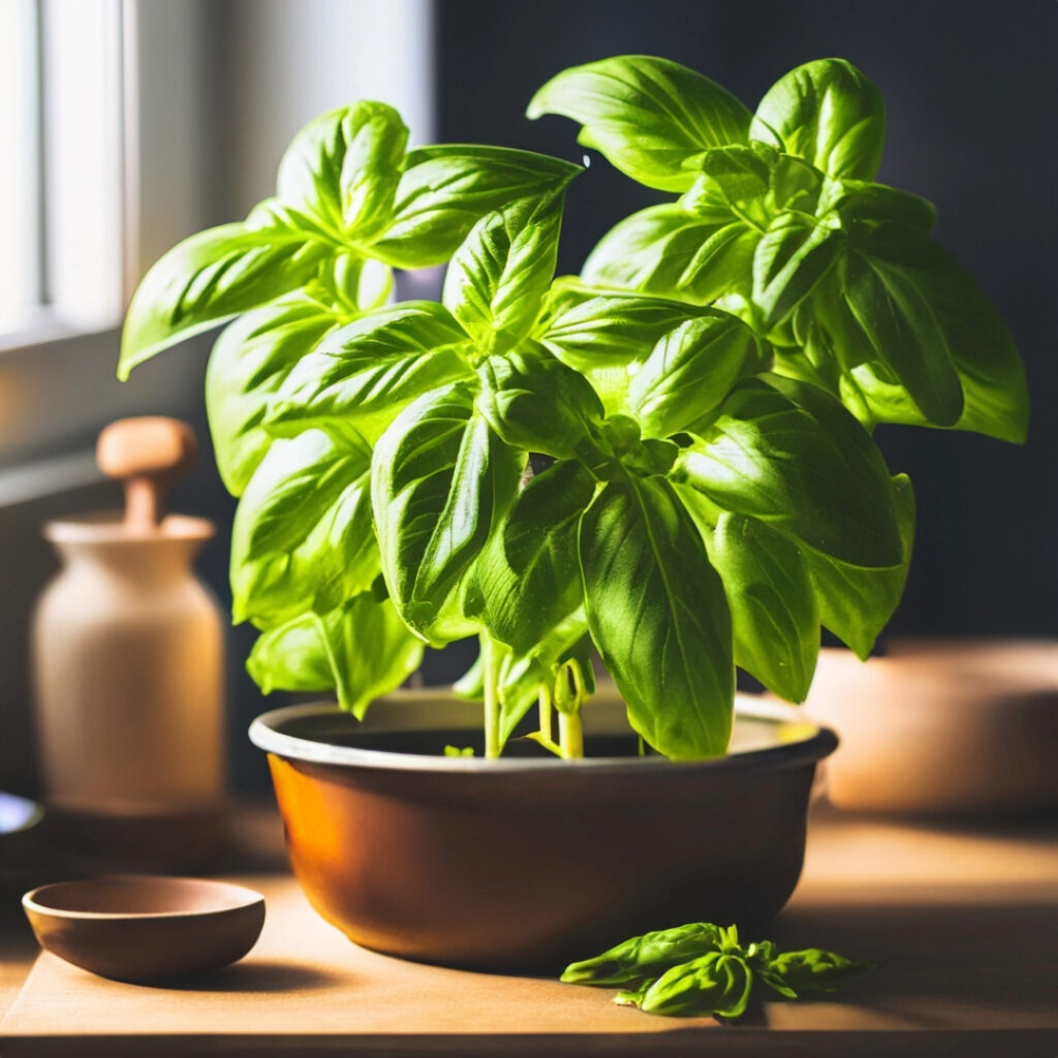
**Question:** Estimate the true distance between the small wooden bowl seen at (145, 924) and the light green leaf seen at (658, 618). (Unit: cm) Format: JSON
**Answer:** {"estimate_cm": 19.1}

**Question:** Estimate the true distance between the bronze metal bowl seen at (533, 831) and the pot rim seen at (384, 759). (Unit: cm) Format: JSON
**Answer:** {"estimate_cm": 5.1}

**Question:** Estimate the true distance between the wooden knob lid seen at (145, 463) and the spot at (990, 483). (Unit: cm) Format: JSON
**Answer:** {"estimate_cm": 39.1}

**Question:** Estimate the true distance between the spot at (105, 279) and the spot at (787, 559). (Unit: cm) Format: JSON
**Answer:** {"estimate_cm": 44.2}

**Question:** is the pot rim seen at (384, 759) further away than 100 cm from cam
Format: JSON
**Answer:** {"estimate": false}

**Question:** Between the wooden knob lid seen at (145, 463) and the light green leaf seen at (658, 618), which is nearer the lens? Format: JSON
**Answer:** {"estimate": "light green leaf"}

